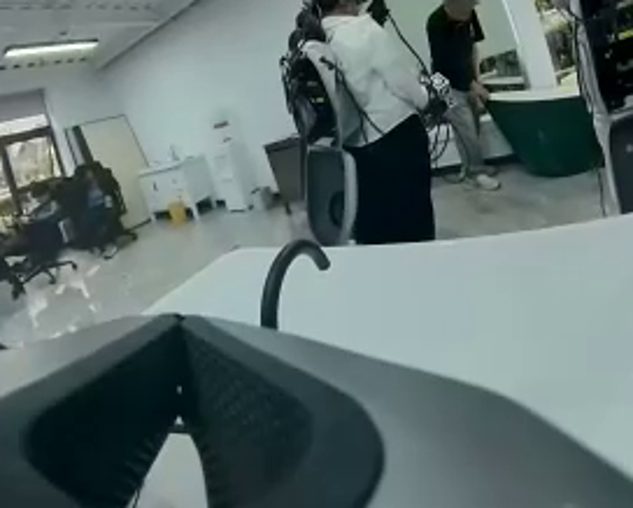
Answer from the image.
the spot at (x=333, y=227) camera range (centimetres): 159
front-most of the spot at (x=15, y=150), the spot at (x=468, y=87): spot at (x=468, y=87)
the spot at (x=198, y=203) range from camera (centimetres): 441
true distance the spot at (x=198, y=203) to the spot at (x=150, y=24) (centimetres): 241
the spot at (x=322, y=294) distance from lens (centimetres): 104
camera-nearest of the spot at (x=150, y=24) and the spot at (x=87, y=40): spot at (x=87, y=40)
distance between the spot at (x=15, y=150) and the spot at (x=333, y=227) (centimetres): 413
